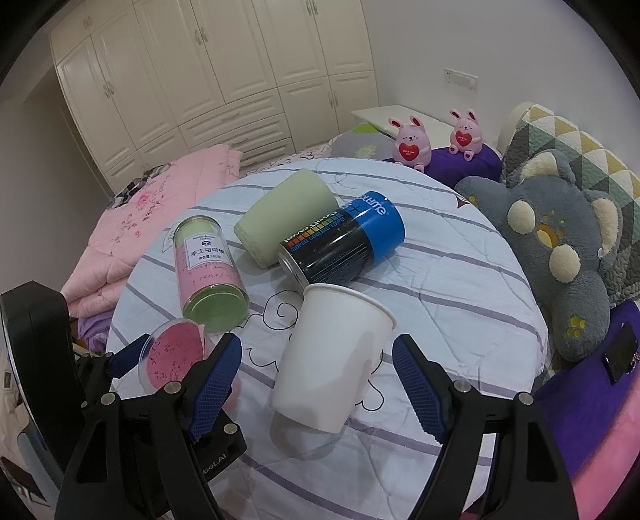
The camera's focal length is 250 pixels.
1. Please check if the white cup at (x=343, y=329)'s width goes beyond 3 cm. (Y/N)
Y.
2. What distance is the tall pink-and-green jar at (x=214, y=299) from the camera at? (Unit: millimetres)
200 mm.
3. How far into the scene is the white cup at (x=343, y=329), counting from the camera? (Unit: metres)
0.144 m.
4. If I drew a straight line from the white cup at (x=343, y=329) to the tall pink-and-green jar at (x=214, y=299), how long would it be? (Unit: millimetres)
119 mm.
